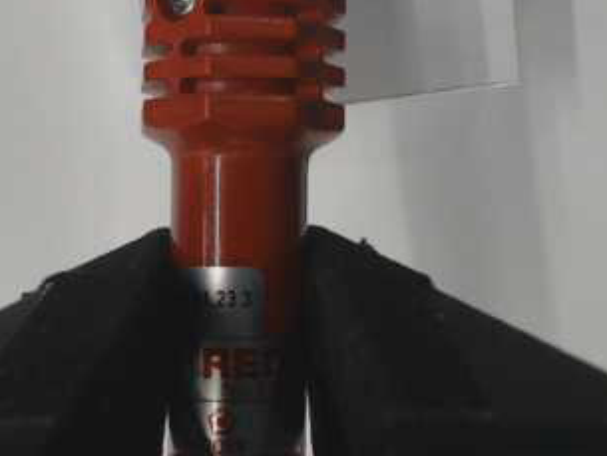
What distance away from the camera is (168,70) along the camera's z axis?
14.9 centimetres

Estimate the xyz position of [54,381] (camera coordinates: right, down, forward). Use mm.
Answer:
(-18, 11, 91)

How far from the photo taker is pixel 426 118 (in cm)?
20.8

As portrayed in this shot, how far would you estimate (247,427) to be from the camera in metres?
0.145

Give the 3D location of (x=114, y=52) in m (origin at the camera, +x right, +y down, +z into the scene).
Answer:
(-0.030, -0.028, 0.202)

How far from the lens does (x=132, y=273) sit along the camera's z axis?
0.126m

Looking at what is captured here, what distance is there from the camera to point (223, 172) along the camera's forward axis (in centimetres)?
14.7

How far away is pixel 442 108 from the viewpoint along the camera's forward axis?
0.682 feet

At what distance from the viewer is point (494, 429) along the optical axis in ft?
0.261

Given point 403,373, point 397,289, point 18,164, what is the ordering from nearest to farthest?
point 403,373, point 397,289, point 18,164

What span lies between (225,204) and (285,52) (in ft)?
0.060

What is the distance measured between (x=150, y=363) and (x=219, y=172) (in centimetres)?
2.7

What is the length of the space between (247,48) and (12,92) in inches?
2.72

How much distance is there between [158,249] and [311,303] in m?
0.018

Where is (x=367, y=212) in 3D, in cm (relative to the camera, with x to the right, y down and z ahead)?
(1.0, -0.3, 21.0)

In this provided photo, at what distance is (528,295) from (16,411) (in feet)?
0.467

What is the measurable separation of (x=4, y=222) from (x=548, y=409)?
0.452ft

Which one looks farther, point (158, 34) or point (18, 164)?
point (18, 164)

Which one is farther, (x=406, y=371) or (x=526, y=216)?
(x=526, y=216)

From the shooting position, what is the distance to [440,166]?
0.210m

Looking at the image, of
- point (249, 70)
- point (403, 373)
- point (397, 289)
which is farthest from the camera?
point (249, 70)

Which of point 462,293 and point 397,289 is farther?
point 462,293

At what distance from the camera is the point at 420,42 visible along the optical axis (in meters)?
0.189
